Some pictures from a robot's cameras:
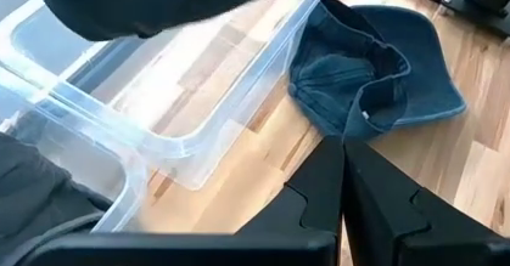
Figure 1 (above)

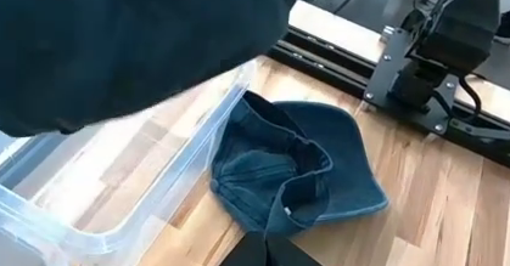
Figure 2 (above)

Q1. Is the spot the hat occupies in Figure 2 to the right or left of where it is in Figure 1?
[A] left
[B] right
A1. [A] left

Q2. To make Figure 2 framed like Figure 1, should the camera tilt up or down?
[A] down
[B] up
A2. [A] down

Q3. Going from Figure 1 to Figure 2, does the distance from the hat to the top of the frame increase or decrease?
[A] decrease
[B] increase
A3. [B] increase

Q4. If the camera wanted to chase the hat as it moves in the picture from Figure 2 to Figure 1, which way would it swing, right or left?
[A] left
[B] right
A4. [B] right

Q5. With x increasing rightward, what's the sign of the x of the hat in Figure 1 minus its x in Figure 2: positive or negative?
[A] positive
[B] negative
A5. [A] positive

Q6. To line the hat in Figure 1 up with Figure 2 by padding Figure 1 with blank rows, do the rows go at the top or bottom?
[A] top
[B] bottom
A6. [A] top

